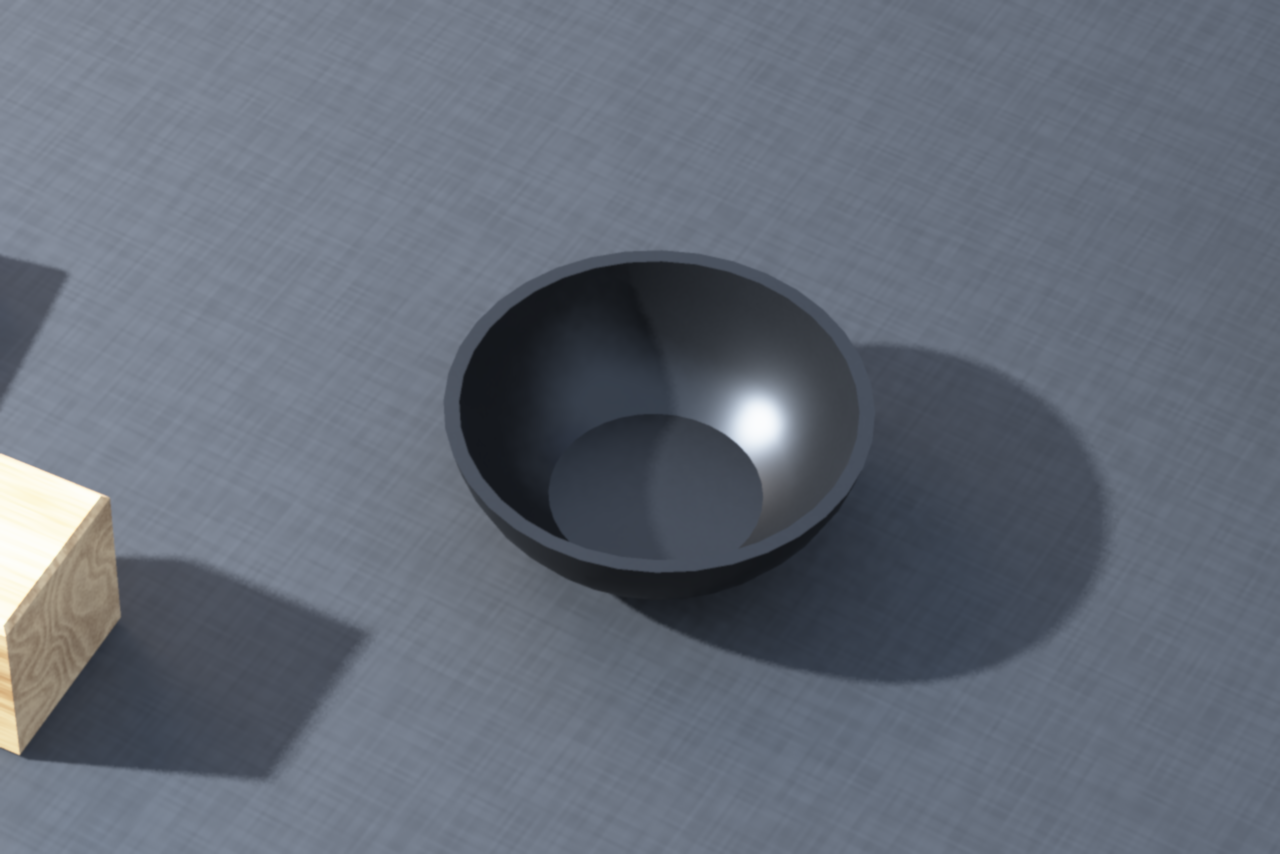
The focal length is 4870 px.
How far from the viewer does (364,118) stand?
1.031 meters

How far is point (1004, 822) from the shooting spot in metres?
0.912

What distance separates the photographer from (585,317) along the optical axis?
38.09 inches

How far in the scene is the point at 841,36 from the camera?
3.449 feet

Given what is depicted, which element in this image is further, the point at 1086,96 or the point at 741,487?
the point at 1086,96

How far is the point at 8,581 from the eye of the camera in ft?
2.940

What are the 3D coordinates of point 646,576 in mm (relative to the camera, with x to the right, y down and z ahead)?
(1, 28, 913)

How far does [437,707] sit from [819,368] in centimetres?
10.3

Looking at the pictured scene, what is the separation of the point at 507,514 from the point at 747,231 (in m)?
0.118

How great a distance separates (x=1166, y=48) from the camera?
1.051 m

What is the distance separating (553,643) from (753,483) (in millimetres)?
55

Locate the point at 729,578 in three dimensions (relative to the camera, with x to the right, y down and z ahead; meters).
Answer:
(0.017, 0.029, 0.919)

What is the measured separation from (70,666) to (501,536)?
9.0 centimetres

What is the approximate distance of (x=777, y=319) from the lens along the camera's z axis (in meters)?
0.962

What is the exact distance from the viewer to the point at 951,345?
99.2cm

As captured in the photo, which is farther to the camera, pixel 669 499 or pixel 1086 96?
pixel 1086 96
